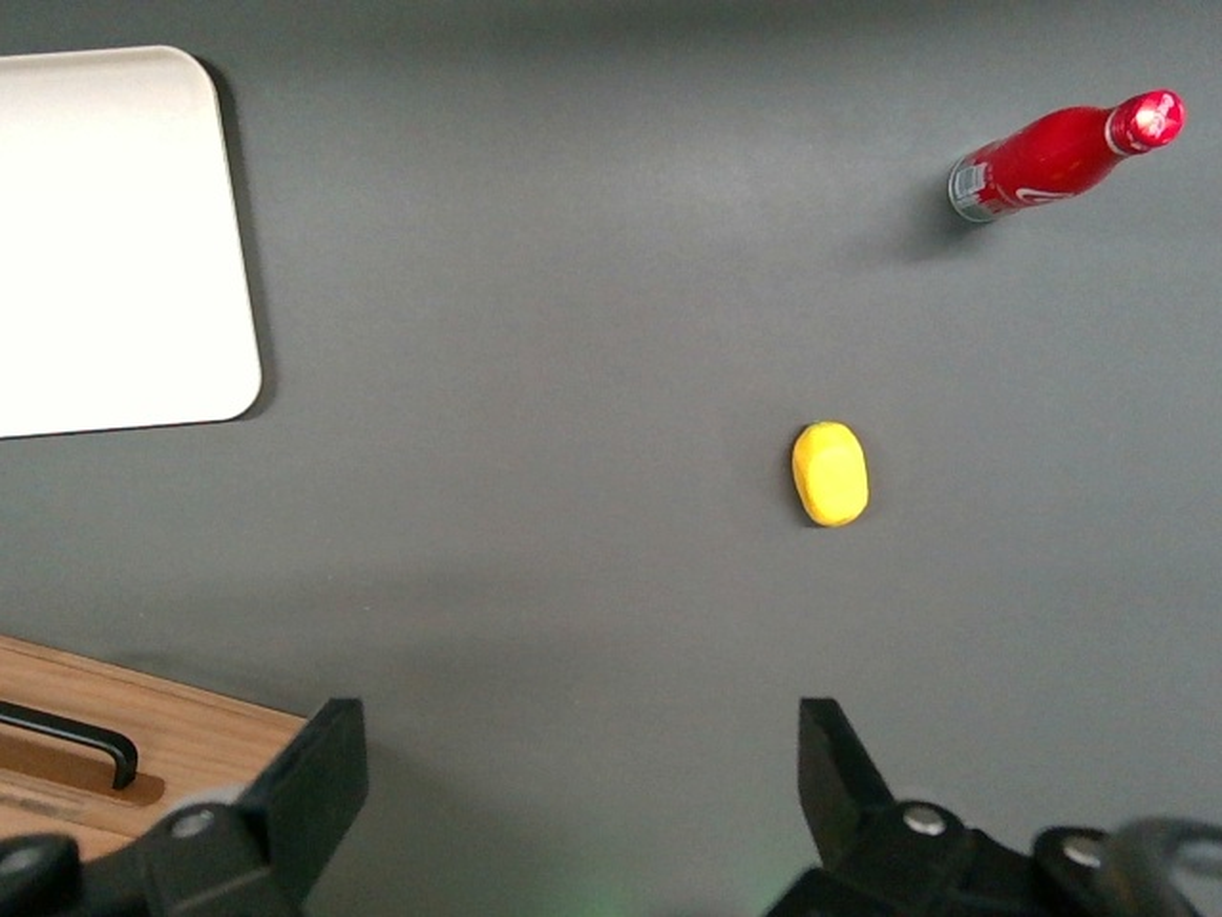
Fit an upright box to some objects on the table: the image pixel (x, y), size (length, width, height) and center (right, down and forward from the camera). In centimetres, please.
- red bottle: [1064, 153]; [4.4, 4.1, 19.0]; [26.4, -18.2, 45.7] cm
- yellow mango: [829, 469]; [7.6, 5.2, 4.4]; [16.4, 0.9, 56.0] cm

